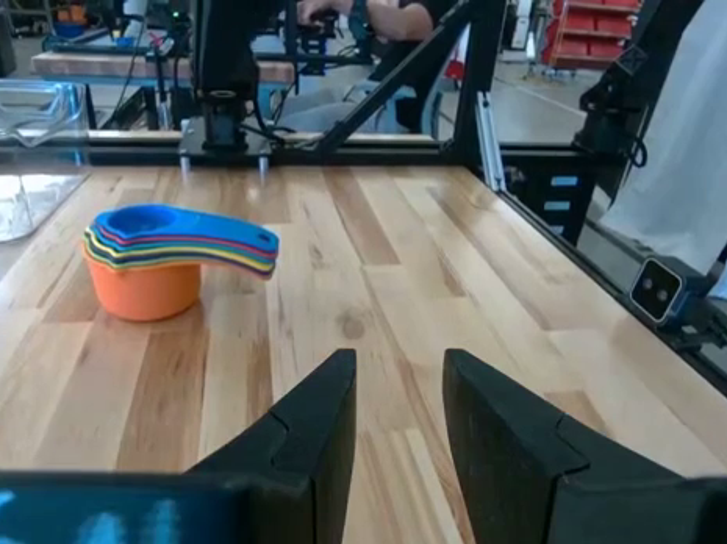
Operator: Distance from the end of the fingers to the orange cup located at (x=143, y=294), please. I need it in centimetres.
Robot: 31.5
